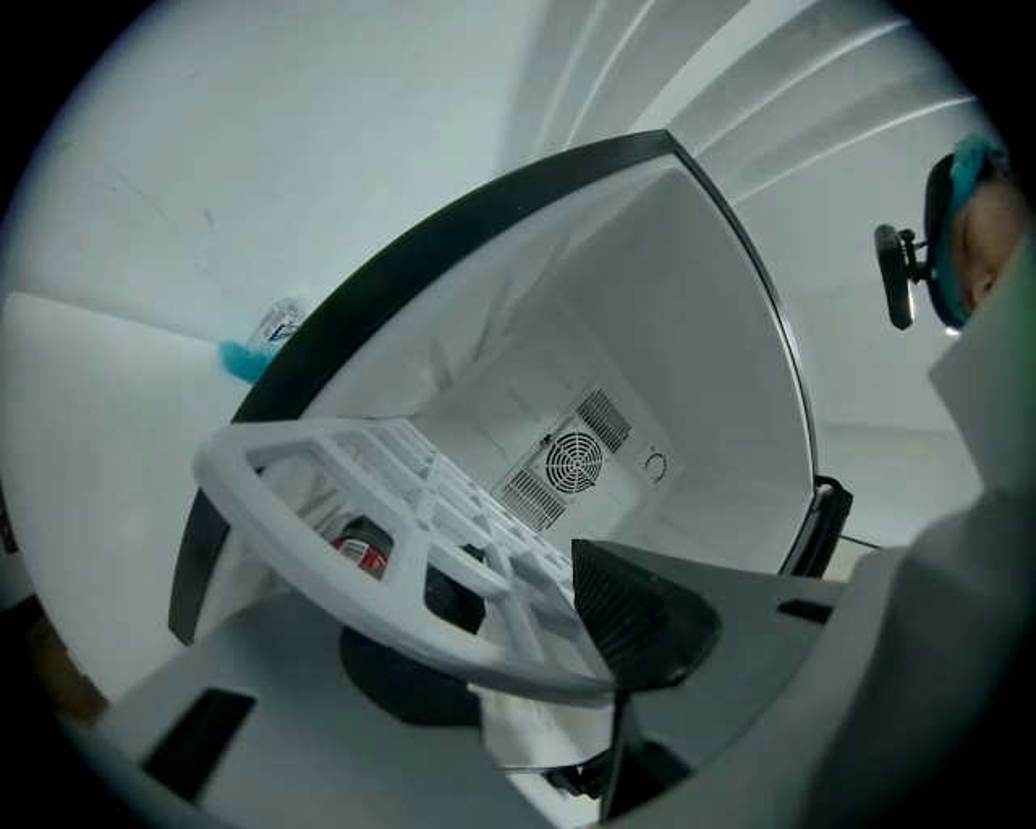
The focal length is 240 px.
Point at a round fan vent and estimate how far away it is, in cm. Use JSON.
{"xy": [572, 463], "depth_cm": 30.2}
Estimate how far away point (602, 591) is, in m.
0.073
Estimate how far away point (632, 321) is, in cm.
22.9
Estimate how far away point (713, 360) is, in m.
0.188
